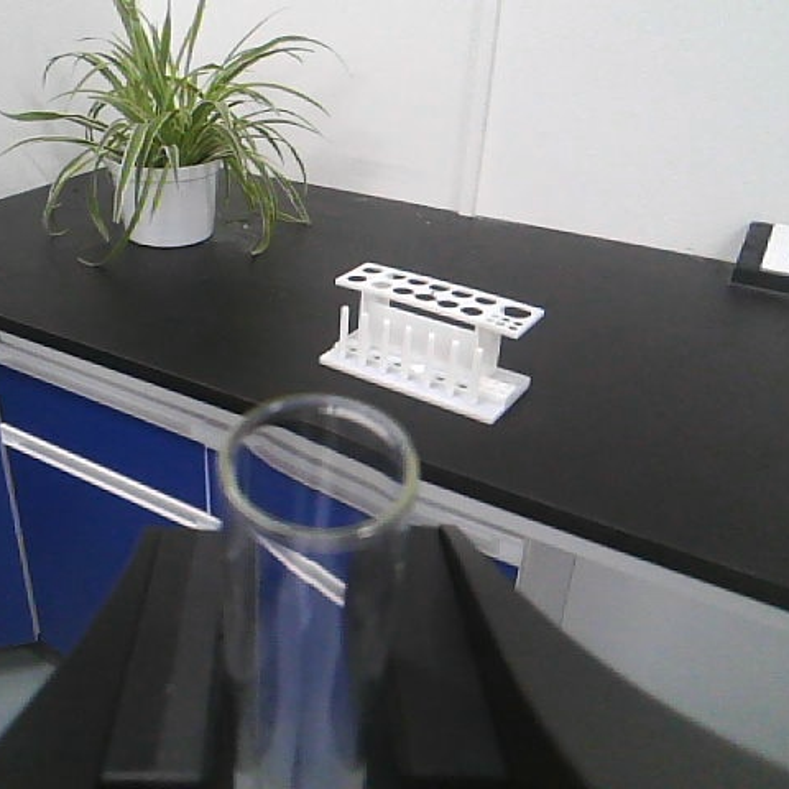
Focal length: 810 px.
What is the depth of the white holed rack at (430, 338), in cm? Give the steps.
Real span ≈ 13.2 cm
Endpoints: (414, 396), (446, 282)
Apparent span = √((446 - 414)² + (396 - 282)²) = 118 px
Depth = focal length × real span / apparent span = 810 × 13.2 / 118 = 90.6 cm
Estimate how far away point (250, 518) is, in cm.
8.9
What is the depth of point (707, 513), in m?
0.70
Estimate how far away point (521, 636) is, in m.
0.09
